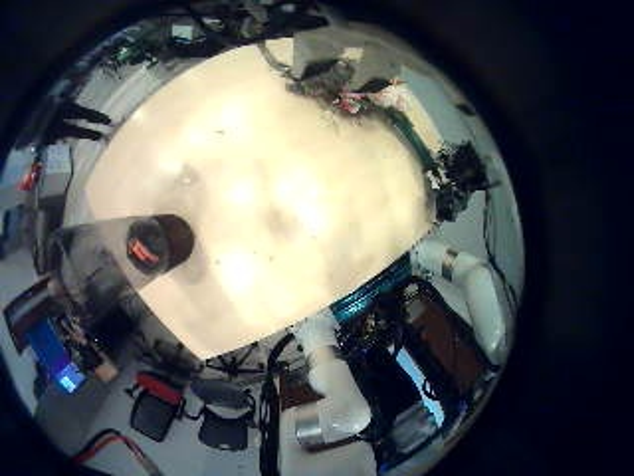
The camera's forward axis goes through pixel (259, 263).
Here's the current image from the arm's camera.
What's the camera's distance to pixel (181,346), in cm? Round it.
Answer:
Approximately 139 cm.
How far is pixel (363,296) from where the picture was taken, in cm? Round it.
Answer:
Approximately 40 cm.
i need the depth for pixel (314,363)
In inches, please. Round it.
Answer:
Approximately 11 in.
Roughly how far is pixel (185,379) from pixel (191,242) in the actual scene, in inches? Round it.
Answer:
Approximately 87 in.
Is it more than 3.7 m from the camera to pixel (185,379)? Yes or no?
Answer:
No.
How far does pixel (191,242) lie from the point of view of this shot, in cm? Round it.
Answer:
Approximately 30 cm.
